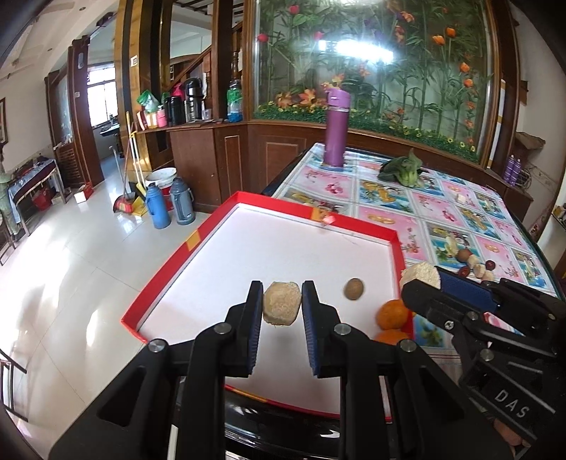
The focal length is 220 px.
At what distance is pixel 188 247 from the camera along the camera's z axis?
0.244m

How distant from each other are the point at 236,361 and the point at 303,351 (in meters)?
0.132

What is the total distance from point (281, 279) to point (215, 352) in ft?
0.595

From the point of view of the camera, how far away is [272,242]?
294 mm

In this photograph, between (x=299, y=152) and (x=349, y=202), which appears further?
(x=299, y=152)

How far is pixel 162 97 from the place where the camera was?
4.817 ft

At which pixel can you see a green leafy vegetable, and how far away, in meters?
(403,172), 0.486 meters

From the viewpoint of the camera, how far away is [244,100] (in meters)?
1.280

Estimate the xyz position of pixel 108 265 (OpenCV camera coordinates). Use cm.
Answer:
(-124.9, 23.7, 119.6)

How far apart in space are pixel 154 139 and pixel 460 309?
2.184 meters

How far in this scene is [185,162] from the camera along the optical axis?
4.945ft

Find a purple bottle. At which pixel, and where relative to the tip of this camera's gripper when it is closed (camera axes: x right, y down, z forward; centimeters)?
(336, 127), offset (15.1, -31.9, 39.6)

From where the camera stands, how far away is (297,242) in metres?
0.297

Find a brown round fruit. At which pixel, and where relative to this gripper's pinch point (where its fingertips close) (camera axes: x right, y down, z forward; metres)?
[353, 288], offset (0.078, 0.025, 0.088)

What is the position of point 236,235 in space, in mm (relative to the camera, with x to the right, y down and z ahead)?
(-61, 3, 298)

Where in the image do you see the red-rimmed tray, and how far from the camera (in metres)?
[269, 255], 0.274 metres

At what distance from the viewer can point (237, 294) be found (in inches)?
8.74

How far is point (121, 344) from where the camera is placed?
0.779 m

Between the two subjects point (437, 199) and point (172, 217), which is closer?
point (437, 199)

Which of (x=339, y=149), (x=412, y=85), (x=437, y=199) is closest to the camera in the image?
(x=437, y=199)

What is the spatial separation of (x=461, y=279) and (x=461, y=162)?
61.86 inches
